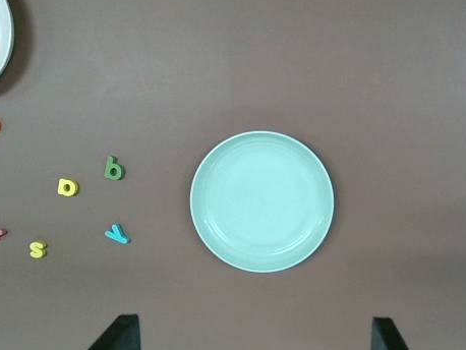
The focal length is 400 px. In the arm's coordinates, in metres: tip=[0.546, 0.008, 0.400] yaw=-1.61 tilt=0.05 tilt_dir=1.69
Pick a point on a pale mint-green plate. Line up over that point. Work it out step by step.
Pale mint-green plate: at (260, 191)
Going straight down, the gripper lands at: (290, 189)
Error right in the image ≈ -0.042 m
Error up in the image ≈ -0.002 m
Image right, in the arm's axes = (cos(yaw), sin(yaw)) = (cos(-1.61), sin(-1.61)) = (-0.039, -0.999)
Image up, in the arm's axes = (-sin(yaw), cos(yaw)) = (0.999, -0.039)
Move = error right × image right + error up × image up = -0.042 × (-0.039, -0.999) + (-0.002) × (0.999, -0.039) = (0.000, 0.042) m
New position = tip + move = (0.546, 0.008) + (0.000, 0.042) = (0.546, 0.050) m
Length of the move = √(0.000² + 0.042²) = 0.042 m
Lined up already (within 0.02 m)? 0.042 ≥ 0.02, so no
